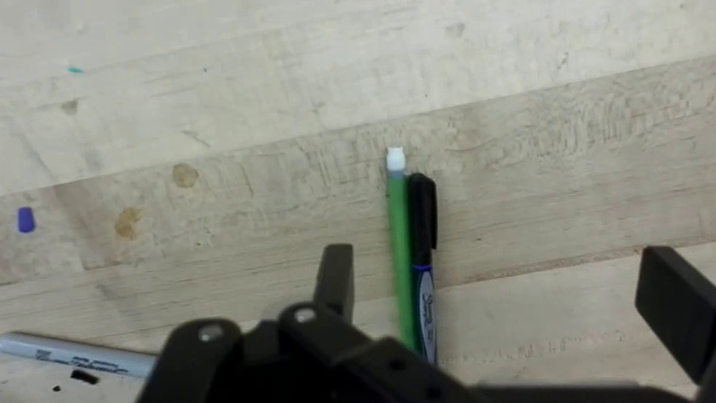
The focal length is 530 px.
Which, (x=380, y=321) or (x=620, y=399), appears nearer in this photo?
(x=620, y=399)

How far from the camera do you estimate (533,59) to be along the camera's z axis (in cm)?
22.0

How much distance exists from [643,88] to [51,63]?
25.2cm

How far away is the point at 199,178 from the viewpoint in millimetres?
253

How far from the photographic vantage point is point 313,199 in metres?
0.254

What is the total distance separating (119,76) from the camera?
0.236 meters

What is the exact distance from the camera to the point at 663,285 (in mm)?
140

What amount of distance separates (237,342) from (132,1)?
172 millimetres

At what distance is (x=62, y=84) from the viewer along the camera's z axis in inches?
9.41

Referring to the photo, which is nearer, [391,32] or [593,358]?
[391,32]

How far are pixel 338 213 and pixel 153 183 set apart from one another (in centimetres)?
8.6

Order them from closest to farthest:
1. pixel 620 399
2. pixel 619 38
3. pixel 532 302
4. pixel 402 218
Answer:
pixel 620 399
pixel 619 38
pixel 402 218
pixel 532 302

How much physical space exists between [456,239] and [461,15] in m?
0.104

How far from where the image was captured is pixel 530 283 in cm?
26.5

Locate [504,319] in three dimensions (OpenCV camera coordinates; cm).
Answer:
(7.7, 6.2, 27.5)

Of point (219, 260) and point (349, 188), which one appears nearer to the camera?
point (349, 188)

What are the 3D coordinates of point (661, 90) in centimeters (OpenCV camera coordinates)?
(13.0, -4.8, 22.1)

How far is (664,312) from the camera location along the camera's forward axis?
5.50 inches

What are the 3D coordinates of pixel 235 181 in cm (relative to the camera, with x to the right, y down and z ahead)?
(-5.6, -0.9, 25.3)

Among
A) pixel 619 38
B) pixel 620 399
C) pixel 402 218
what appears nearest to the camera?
pixel 620 399

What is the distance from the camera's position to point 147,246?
0.887ft

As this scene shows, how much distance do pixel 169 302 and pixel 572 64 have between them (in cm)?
22.7

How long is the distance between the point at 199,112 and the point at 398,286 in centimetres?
12.4
